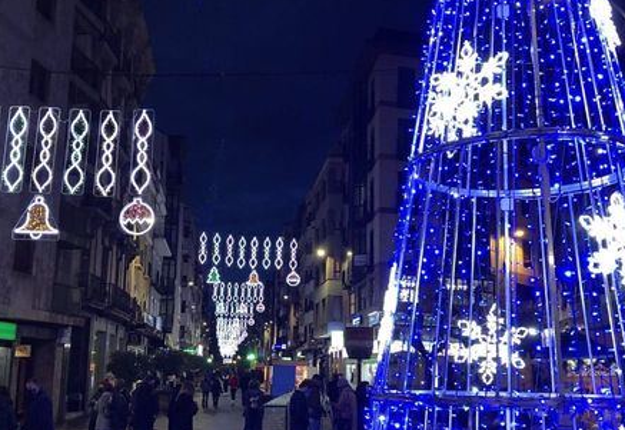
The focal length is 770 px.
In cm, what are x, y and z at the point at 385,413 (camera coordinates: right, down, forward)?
(59, 160, 619)

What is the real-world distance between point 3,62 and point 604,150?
70.7ft

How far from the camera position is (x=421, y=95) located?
6836mm

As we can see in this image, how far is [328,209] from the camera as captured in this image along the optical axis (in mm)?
59640

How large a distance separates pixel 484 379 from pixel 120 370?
23549 millimetres

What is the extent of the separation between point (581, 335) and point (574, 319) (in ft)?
9.68

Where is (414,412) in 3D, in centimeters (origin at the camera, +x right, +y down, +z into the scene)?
(90, 175, 683)

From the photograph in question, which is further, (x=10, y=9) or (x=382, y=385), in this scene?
(x=10, y=9)

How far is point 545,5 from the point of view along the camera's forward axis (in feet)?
22.7

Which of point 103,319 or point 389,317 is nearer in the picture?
point 389,317

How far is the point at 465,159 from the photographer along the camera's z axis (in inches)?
284

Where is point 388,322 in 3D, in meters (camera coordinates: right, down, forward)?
(0.62, 0.88, 6.33)

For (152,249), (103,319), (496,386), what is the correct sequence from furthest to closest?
1. (152,249)
2. (103,319)
3. (496,386)

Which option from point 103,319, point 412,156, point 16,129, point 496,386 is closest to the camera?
point 496,386

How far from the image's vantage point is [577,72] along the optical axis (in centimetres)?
638

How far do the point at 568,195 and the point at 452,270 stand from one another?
1528mm

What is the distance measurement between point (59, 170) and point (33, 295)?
451 centimetres

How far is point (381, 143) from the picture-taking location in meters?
41.6

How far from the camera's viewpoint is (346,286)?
49.4 metres

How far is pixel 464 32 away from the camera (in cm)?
740

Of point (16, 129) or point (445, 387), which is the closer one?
point (445, 387)

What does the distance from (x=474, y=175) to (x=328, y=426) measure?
16481 mm

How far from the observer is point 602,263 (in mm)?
5916
